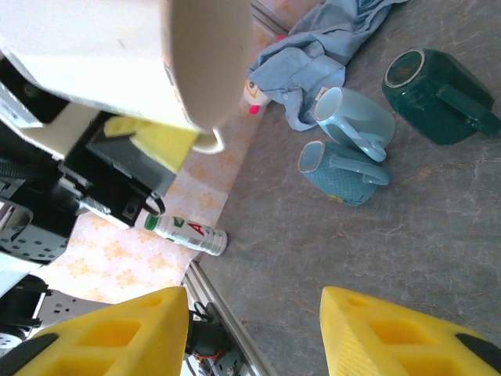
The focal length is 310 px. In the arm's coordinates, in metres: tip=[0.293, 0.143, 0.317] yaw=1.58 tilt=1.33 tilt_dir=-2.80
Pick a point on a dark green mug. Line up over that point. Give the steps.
Dark green mug: at (428, 88)
Going straight down, the gripper lands: right of the image
Gap right in the image ≈ 0.042 m (as if seen from straight overhead; perspective puts the point's pixel left of the landing spot)
Gap up in the image ≈ 0.252 m
Image right, in the arm's axes = (cos(yaw), sin(yaw)) = (cos(1.58), sin(1.58)) = (-0.009, 1.000)
Image up, in the arm's axes = (-sin(yaw), cos(yaw)) = (-1.000, -0.009)
Move = gap right × image right + gap up × image up = 0.042 × (-0.009, 1.000) + 0.252 × (-1.000, -0.009) = (-0.252, 0.040) m
Goal = tip + move = (0.293, 0.143) + (-0.252, 0.040) = (0.041, 0.183) m
Distance to move = √((-0.252)² + 0.040²) = 0.255 m
Lined up already (within 0.02 m)? 0.255 ≥ 0.02, so no
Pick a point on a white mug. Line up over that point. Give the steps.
White mug: at (354, 121)
Going straight down, the gripper lands: right of the image
Gap right in the image ≈ -0.057 m
Gap up in the image ≈ 0.316 m
Image right, in the arm's axes = (cos(yaw), sin(yaw)) = (cos(1.58), sin(1.58)) = (-0.009, 1.000)
Image up, in the arm's axes = (-sin(yaw), cos(yaw)) = (-1.000, -0.009)
Move = gap right × image right + gap up × image up = -0.057 × (-0.009, 1.000) + 0.316 × (-1.000, -0.009) = (-0.315, -0.060) m
Goal = tip + move = (0.293, 0.143) + (-0.315, -0.060) = (-0.022, 0.083) m
Distance to move = √((-0.315)² + (-0.060)²) = 0.321 m
Lined up already (within 0.02 m)? 0.321 ≥ 0.02, so no
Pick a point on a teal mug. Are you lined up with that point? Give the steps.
Teal mug: at (345, 174)
Going straight down, the gripper lands: right of the image
Gap right in the image ≈ -0.101 m
Gap up in the image ≈ 0.254 m
Image right, in the arm's axes = (cos(yaw), sin(yaw)) = (cos(1.58), sin(1.58)) = (-0.009, 1.000)
Image up, in the arm's axes = (-sin(yaw), cos(yaw)) = (-1.000, -0.009)
Move = gap right × image right + gap up × image up = -0.101 × (-0.009, 1.000) + 0.254 × (-1.000, -0.009) = (-0.253, -0.103) m
Goal = tip + move = (0.293, 0.143) + (-0.253, -0.103) = (0.040, 0.040) m
Distance to move = √((-0.253)² + (-0.103)²) = 0.273 m
Lined up (within 0.02 m)? 0.273 ≥ 0.02, so no
